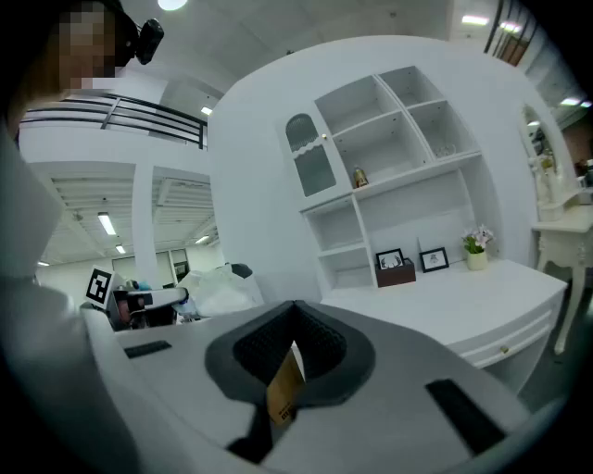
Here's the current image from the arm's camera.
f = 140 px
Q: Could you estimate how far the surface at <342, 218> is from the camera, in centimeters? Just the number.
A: 87.9
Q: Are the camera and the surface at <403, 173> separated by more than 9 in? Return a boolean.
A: true
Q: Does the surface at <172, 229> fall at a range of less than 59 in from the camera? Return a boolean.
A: false
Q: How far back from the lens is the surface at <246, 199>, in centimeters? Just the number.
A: 134.5
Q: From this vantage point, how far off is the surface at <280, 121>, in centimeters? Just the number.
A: 77.7
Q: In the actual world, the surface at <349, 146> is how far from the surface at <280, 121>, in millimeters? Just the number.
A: 482
